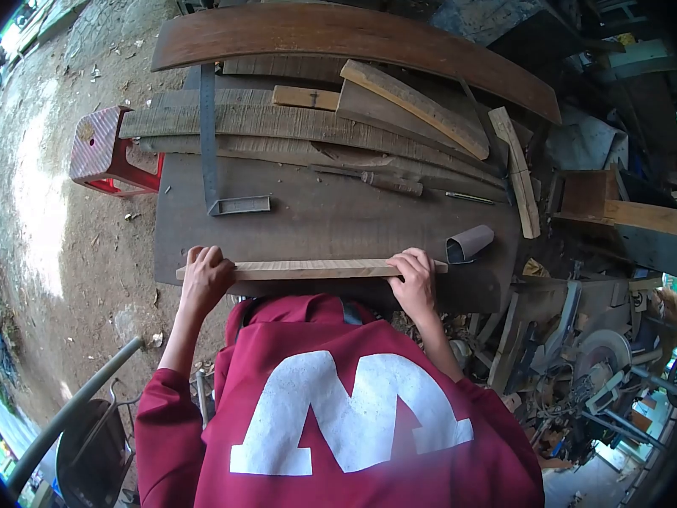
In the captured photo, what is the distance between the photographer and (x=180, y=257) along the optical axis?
0.44 m

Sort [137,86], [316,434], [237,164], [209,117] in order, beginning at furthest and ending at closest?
[137,86] → [237,164] → [209,117] → [316,434]

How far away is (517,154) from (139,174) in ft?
3.95

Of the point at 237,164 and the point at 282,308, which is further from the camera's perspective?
the point at 237,164

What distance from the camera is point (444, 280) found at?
1.804ft

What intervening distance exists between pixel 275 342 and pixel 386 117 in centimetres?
38.1

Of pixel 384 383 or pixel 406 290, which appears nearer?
pixel 384 383

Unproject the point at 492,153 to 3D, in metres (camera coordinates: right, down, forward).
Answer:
(0.321, -0.207, 0.441)

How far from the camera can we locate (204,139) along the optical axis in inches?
14.89

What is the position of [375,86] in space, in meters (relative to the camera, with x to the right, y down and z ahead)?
(0.062, -0.276, 0.361)

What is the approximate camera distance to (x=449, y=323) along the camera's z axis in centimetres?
146.6

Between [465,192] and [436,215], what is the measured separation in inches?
3.35

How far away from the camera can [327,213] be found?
47.4 centimetres

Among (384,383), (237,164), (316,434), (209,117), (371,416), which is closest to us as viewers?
(316,434)

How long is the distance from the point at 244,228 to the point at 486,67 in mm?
633

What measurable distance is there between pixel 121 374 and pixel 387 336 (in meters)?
1.85

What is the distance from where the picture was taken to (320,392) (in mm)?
197

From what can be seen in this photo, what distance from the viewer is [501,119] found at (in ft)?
1.42

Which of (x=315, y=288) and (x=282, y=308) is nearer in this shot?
(x=282, y=308)

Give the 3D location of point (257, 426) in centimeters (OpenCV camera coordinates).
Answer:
(-5.9, 12.7, 15.4)

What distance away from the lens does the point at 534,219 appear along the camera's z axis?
47.8 cm

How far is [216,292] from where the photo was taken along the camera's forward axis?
0.36 m

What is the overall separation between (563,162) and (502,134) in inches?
76.45
